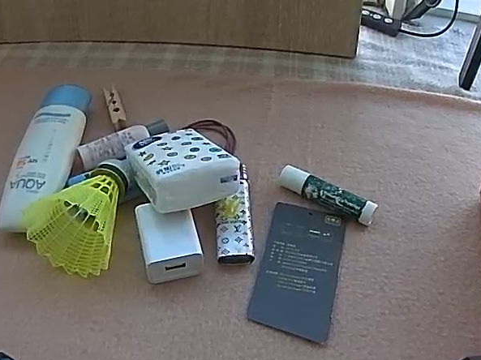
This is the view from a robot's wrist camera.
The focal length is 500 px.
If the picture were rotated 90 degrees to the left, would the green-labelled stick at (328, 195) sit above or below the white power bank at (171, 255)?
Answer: above
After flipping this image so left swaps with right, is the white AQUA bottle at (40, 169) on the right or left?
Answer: right
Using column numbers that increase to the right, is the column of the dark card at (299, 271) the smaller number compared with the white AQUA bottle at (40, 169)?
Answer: no
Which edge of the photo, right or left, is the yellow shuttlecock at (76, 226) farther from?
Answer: right
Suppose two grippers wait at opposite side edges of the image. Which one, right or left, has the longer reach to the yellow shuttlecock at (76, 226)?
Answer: right
